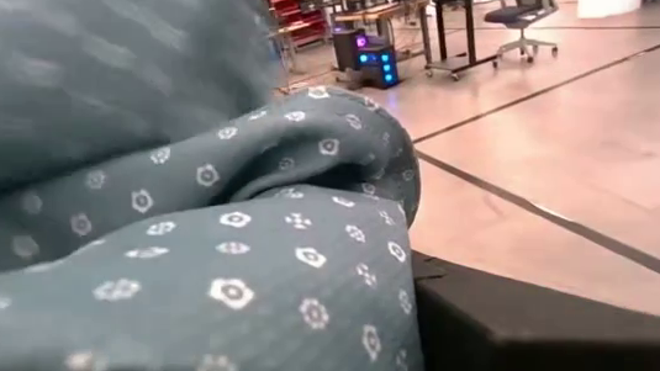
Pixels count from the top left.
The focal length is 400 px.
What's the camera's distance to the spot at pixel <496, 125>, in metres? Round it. ~3.30 metres
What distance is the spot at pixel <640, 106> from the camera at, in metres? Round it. ~3.04 metres
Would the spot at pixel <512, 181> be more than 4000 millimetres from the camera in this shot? Nope
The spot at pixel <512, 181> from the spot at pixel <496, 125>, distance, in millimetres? ~914 millimetres
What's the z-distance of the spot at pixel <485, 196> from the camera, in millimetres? ~2462 millimetres
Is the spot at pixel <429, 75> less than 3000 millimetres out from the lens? Nope
